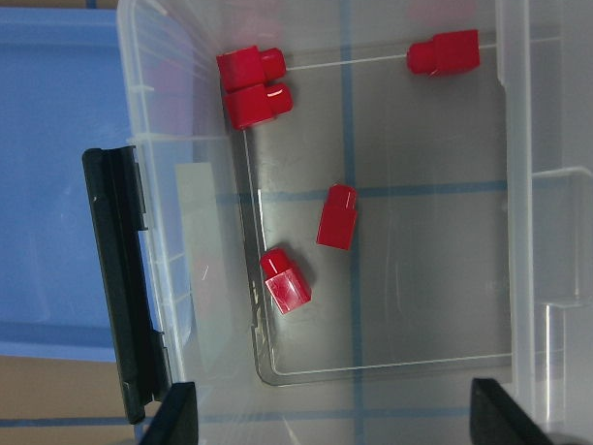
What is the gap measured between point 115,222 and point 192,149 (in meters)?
0.085

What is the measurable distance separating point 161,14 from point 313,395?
1.236 ft

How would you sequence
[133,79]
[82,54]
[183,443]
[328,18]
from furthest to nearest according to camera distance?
1. [82,54]
2. [328,18]
3. [133,79]
4. [183,443]

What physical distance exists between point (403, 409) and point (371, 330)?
0.309ft

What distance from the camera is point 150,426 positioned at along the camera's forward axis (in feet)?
0.389

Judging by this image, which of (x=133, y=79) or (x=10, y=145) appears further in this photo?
(x=10, y=145)

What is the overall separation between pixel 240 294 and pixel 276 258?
4.8 cm

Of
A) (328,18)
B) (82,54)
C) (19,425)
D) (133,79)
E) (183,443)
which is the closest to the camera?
(183,443)

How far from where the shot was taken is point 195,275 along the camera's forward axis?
1.047ft

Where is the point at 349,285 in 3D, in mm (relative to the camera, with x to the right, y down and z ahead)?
(53, 63, 452)

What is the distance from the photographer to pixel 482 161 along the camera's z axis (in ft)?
1.410

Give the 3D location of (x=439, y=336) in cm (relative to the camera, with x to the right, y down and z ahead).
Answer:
(14.6, 11.7, 45.7)

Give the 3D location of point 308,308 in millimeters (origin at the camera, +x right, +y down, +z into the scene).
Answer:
(12, 88, 457)

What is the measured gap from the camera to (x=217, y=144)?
1.286 ft

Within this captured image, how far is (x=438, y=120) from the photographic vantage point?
1.397 feet

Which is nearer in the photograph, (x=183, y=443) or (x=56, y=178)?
(x=183, y=443)

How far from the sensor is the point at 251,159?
43.7cm

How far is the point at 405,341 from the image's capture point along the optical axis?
458 mm

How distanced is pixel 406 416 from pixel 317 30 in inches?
15.32

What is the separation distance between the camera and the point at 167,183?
29.0 cm

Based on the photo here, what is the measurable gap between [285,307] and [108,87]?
27.1cm

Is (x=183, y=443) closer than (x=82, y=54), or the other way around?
(x=183, y=443)

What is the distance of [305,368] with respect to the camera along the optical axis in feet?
1.525
